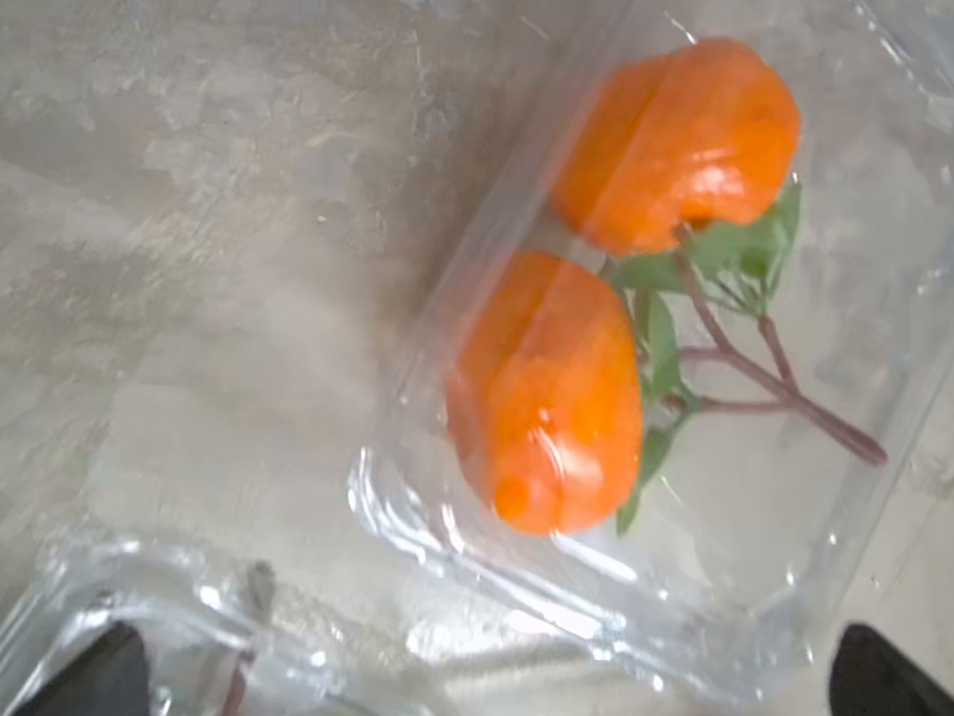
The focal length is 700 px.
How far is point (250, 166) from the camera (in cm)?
16.7
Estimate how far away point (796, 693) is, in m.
0.28
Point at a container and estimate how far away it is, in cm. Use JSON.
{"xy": [696, 592], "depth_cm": 24.7}
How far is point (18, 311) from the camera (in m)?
0.15
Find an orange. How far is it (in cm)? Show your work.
Position in the image: (683, 155)
Edge pixels: (551, 189), (796, 107)
Apparent size = sqrt((796 - 551)**2 + (189 - 107)**2) = 258 px
Actual size ~ 6.2 cm
Depth = focal length * actual size / apparent size = 700 * 6.2 / 258 = 16.8 cm
